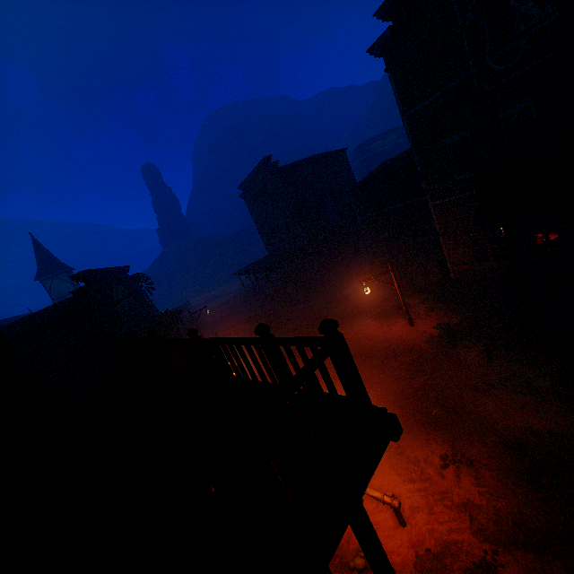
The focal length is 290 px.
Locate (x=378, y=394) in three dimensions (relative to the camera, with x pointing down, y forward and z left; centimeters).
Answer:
(392, 1051, -333)

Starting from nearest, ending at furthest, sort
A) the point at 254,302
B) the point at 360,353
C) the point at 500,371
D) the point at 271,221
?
the point at 500,371 → the point at 360,353 → the point at 271,221 → the point at 254,302

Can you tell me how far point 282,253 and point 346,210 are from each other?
824cm

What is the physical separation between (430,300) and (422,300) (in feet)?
3.29

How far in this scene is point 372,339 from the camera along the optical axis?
47.1 ft

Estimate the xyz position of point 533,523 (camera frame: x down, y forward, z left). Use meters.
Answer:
(4.47, 5.43, -4.66)

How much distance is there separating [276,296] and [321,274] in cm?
492

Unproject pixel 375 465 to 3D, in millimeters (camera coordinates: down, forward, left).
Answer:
(1583, 2539, -782)

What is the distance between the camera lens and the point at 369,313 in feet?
57.3

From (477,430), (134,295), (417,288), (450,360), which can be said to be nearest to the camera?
(477,430)

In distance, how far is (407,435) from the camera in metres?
8.35

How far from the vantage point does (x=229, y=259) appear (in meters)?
68.3

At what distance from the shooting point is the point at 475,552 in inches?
211

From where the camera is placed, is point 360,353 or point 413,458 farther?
point 360,353

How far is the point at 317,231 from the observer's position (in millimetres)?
27281

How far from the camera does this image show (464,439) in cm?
753

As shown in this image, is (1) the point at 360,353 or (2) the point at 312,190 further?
(2) the point at 312,190

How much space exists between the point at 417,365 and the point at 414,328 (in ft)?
9.57

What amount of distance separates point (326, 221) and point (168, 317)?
16591 millimetres

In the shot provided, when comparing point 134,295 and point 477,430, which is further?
point 134,295

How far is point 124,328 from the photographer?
17.4 m

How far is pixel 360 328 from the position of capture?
52.5ft

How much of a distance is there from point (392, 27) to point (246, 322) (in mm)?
22404
